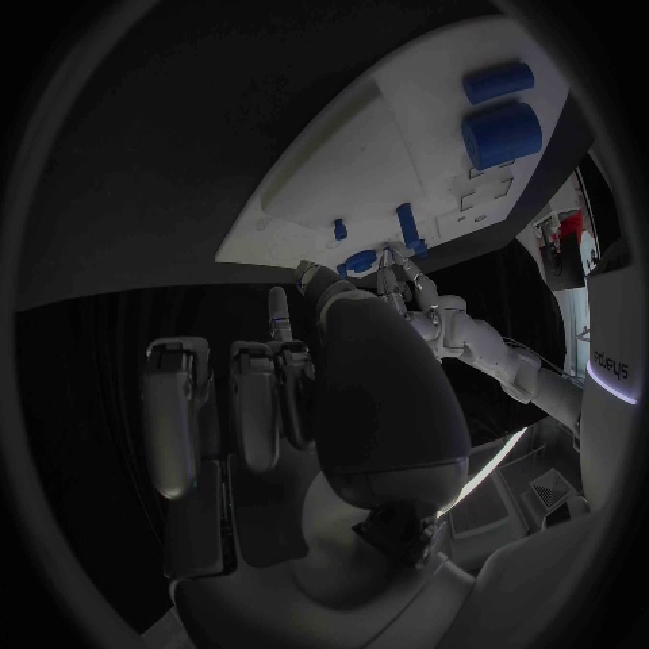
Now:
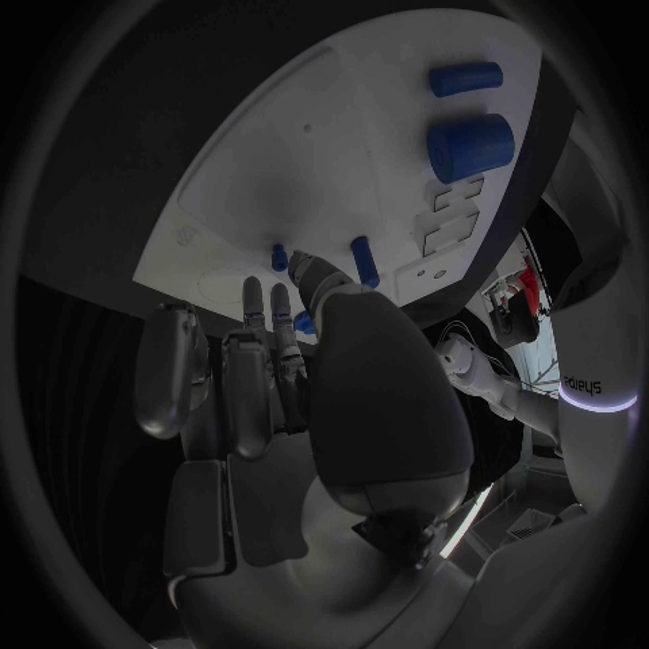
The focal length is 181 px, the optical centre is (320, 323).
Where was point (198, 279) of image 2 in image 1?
[269, 248]
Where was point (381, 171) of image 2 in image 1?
[421, 153]
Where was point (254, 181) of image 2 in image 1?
[322, 187]
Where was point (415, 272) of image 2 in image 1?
[456, 218]
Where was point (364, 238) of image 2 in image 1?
[407, 204]
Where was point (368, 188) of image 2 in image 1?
[410, 173]
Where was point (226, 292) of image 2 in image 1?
[293, 254]
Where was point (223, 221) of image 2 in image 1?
[297, 214]
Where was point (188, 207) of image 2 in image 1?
[270, 212]
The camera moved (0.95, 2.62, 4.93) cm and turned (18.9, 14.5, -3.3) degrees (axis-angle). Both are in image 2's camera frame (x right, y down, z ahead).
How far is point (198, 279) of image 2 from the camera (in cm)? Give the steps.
In image 1: (269, 248)
Lens distortion: too large to triangulate
Depth ≈ 15.7 cm
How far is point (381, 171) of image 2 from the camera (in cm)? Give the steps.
In image 1: (421, 153)
Lens distortion: too large to triangulate
Depth ≈ 11.2 cm
